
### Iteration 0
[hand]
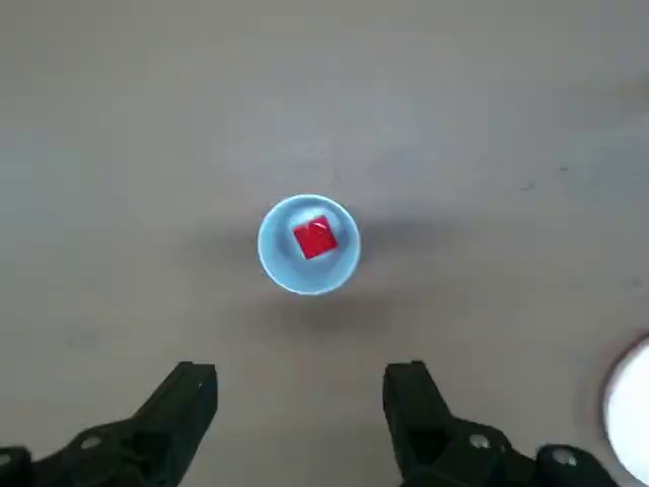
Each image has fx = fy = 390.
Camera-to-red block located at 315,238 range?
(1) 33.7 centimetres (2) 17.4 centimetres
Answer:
(1)
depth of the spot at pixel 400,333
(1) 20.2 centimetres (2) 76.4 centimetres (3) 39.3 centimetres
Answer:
(3)
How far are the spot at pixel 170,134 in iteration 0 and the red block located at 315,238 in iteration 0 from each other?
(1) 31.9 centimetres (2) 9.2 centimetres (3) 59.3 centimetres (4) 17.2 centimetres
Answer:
(4)

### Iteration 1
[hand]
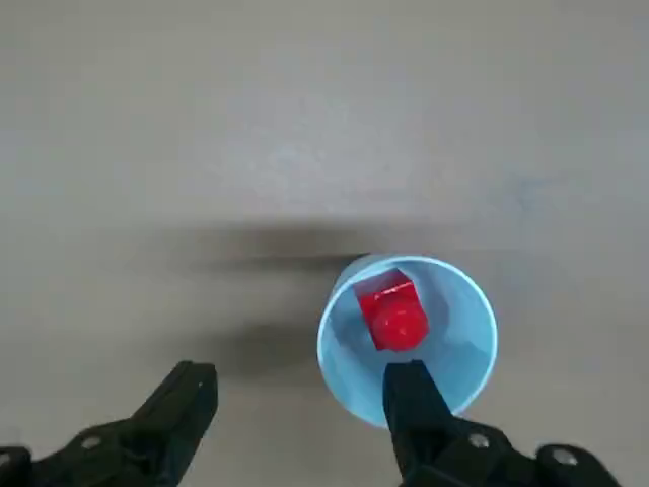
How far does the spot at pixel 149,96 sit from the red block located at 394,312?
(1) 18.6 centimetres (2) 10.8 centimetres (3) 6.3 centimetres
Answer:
(1)
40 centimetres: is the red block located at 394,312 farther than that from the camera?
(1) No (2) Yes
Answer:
(1)
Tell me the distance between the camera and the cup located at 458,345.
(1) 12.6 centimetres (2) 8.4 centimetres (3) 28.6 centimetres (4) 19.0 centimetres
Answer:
(4)
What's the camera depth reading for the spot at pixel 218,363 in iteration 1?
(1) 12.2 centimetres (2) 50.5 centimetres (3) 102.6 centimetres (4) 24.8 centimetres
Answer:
(4)
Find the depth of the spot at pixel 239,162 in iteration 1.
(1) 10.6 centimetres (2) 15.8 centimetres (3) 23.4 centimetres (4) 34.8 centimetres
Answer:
(3)
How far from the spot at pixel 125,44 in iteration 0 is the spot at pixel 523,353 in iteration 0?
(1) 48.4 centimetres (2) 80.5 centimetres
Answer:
(1)
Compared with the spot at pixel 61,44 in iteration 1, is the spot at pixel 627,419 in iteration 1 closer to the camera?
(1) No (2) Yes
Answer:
(1)
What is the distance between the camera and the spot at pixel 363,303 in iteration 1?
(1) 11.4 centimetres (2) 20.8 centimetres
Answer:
(2)
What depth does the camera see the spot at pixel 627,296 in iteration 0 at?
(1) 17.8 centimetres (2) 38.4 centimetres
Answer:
(2)
